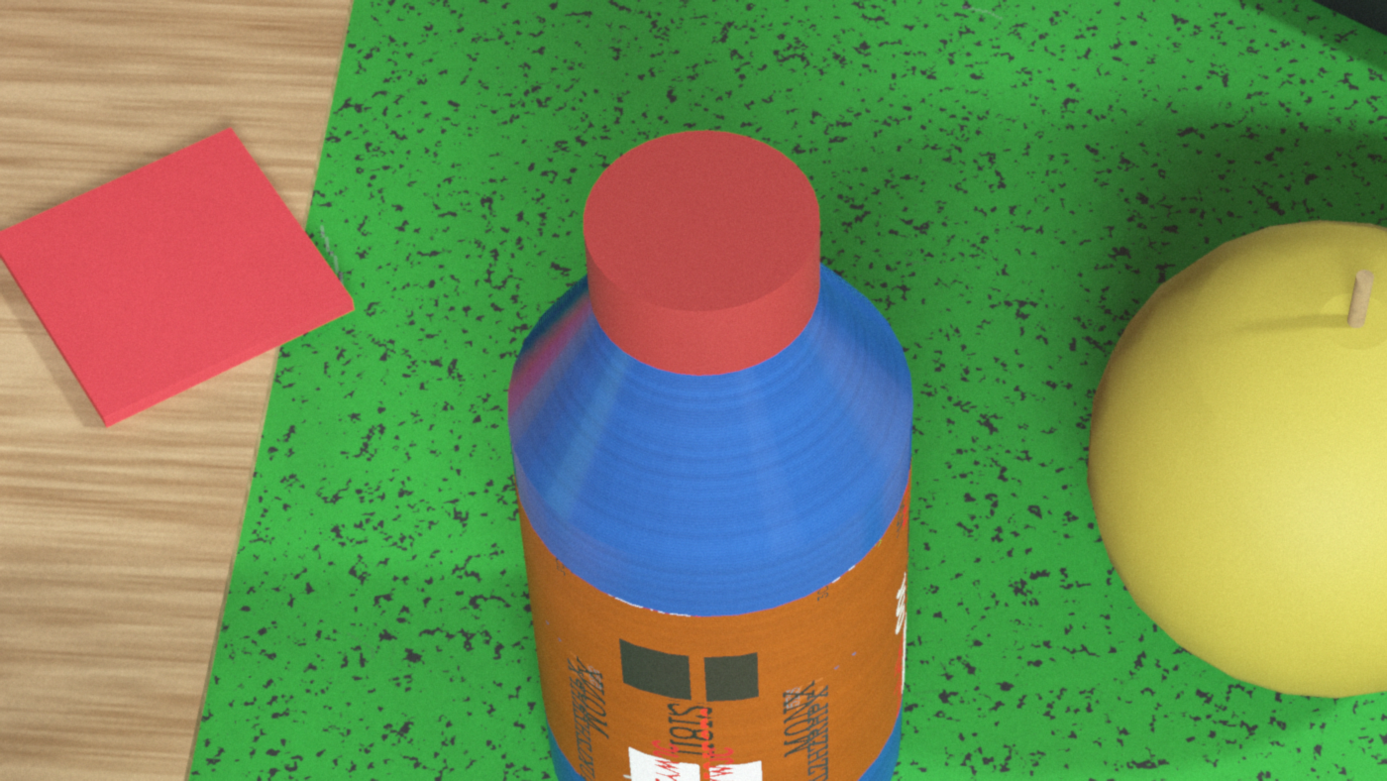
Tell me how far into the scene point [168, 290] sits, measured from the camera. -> 22 inches
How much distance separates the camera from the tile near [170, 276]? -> 22 inches
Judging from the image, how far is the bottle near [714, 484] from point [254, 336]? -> 6 inches
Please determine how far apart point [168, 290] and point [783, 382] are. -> 7 inches
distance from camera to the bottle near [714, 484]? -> 17 inches
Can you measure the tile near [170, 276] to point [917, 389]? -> 5 inches
